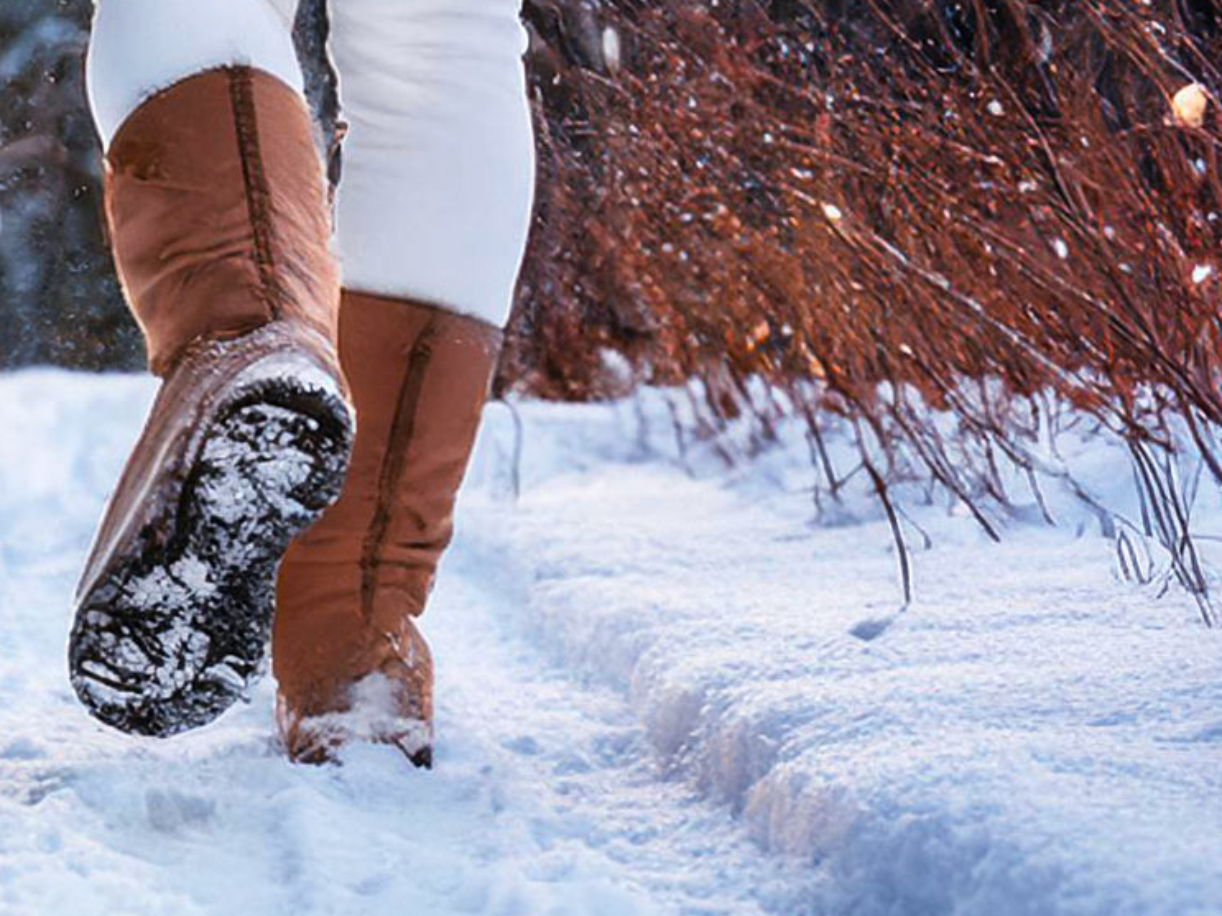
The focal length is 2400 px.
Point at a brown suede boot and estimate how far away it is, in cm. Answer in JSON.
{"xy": [216, 395], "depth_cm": 130.6}
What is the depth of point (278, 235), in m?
1.414
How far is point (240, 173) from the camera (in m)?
1.421
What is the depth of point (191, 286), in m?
1.400
